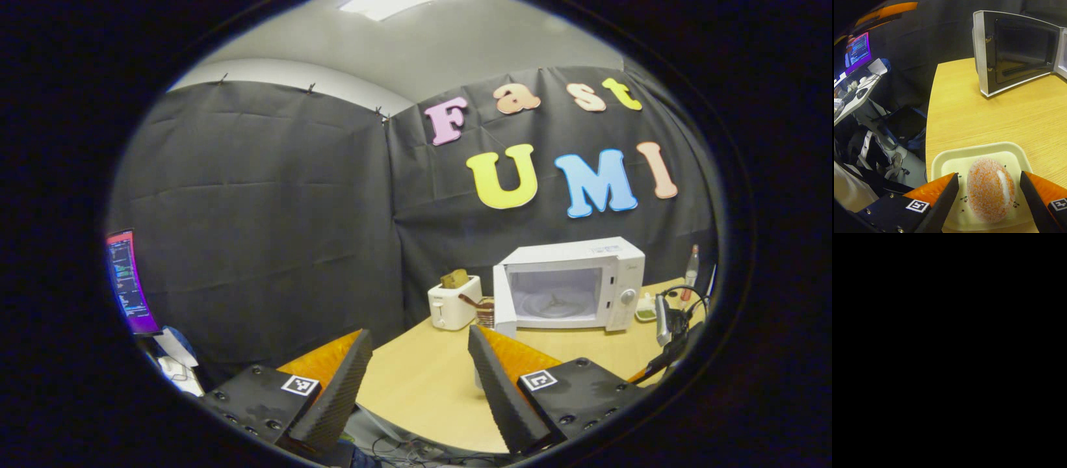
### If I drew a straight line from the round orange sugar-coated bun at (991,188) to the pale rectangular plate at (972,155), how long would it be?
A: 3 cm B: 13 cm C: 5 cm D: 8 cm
D

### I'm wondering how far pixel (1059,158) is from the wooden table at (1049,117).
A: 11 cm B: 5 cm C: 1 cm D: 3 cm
A

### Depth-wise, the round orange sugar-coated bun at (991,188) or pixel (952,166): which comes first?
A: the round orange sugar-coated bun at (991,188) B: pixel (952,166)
A

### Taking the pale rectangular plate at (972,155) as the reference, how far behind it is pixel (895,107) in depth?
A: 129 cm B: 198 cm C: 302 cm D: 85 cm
D

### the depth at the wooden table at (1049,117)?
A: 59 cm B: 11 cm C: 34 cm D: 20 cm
D

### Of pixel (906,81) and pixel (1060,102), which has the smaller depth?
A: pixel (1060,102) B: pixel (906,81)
A

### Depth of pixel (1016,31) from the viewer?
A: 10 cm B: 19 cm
B

